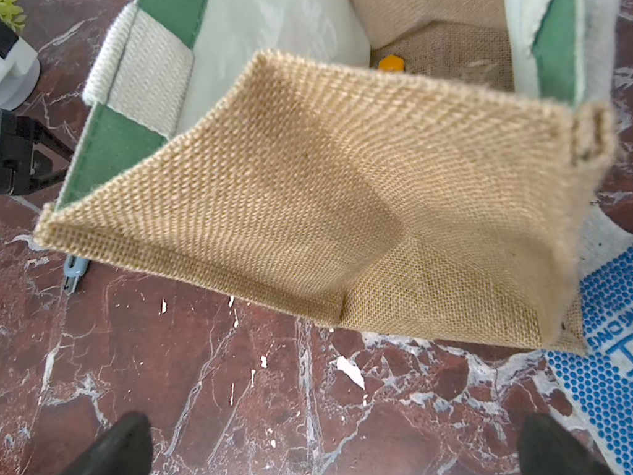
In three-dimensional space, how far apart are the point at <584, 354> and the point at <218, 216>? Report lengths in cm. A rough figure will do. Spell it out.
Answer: twenty-four centimetres
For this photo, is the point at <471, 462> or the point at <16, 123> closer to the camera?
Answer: the point at <471, 462>
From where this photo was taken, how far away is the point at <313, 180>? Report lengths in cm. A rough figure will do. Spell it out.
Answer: seventeen centimetres
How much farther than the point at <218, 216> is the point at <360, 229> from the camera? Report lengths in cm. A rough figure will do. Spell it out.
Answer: six centimetres
